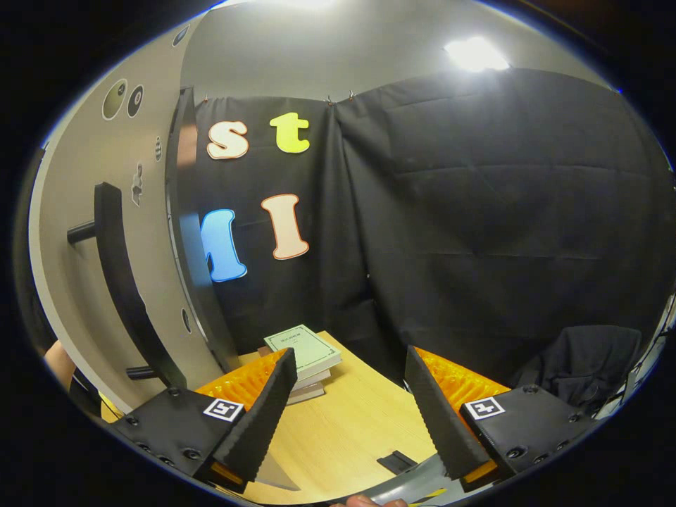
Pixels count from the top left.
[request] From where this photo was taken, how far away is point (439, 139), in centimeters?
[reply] 68 cm.
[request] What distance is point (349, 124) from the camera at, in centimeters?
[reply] Around 89 cm.
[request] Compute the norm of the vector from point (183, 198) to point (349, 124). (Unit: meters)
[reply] roughly 0.85 m
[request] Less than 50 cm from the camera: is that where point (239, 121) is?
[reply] no
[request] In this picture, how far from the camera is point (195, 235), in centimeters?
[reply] Roughly 47 cm from the viewpoint.
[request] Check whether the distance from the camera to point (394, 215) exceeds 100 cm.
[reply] no
